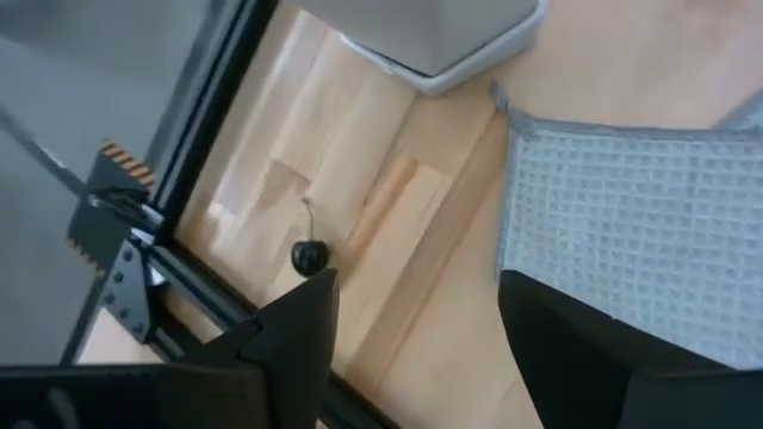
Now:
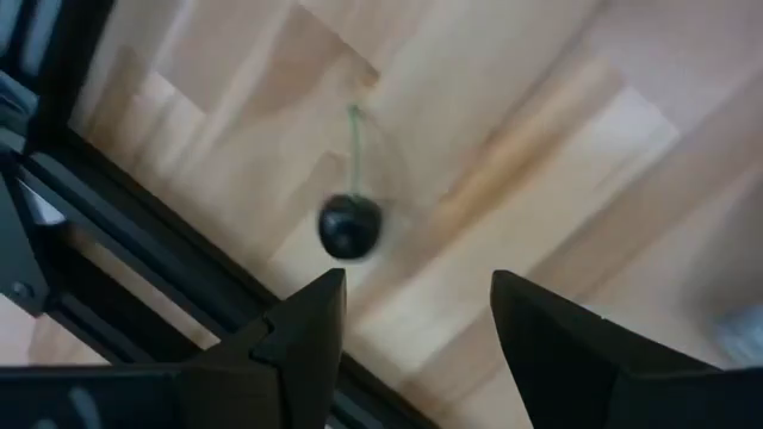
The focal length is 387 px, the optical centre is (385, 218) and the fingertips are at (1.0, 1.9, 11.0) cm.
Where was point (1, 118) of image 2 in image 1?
[145, 229]
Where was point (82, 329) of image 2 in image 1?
[164, 352]
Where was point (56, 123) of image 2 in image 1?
[169, 232]
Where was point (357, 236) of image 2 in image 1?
[313, 260]
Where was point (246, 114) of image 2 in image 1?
[253, 214]
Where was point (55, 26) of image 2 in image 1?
[174, 186]
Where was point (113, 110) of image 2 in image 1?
[194, 223]
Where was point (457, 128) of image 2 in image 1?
[348, 199]
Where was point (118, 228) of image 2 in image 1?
[192, 283]
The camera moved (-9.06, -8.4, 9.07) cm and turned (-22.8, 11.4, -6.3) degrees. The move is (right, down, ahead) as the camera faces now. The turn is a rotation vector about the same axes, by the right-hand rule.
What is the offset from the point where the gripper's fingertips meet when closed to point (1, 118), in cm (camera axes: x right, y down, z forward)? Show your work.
Same point in image 1: (145, 229)
Lens distortion: small
With the camera's turn undone = (145, 229) rotated by (22.8, -11.4, 6.3) degrees = (-1, 15)
Parallax in y = 15 - 118 = -103 px
Pixels from centre = 15 - 218 = -203 px
Depth = (focal length * move down - pixels from centre * move ahead) / parallax = (387 * (-8.4) - (-203) * 9.07) / (-103) = (-3250.8 - (-1841.21)) / (-103) = -1409.59 / (-103) = 13.7 cm
Right of the camera = (x - centre x) * depth / focal length = (1 - 385) * 13.7 / 387 = -13.6 cm
Down from the camera = (y - centre y) * depth / focal length = (118 - 218) * 13.7 / 387 = -3.5 cm
From the fingertips = (right, down, depth) - fingertips = (-13.6, -3.5, 13.7) - (1.0, 1.9, 11.0) = (-14.6, -5.4, 2.7) cm
Would the fingertips close on that exact spot? no
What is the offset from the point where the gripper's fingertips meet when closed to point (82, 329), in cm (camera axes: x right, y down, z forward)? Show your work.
Same point in image 1: (164, 352)
Lens distortion: small
With the camera's turn undone = (164, 352) rotated by (22.8, -11.4, 6.3) degrees = (54, 169)
Parallax in y = 169 - 329 = -160 px
Pixels from centre = 169 - 218 = -49 px
Depth = (focal length * move down - pixels from centre * move ahead) / parallax = (387 * (-8.4) - (-49) * 9.07) / (-160) = (-3250.8 - (-444.43)) / (-160) = -2806.37 / (-160) = 17.5 cm
Right of the camera = (x - centre x) * depth / focal length = (82 - 385) * 17.5 / 387 = -13.7 cm
Down from the camera = (y - centre y) * depth / focal length = (329 - 218) * 17.5 / 387 = 5.0 cm
From the fingertips = (right, down, depth) - fingertips = (-13.7, 5.0, 17.5) - (1.0, 1.9, 11.0) = (-14.7, 3.1, 6.5) cm
Would the fingertips close on that exact spot? no
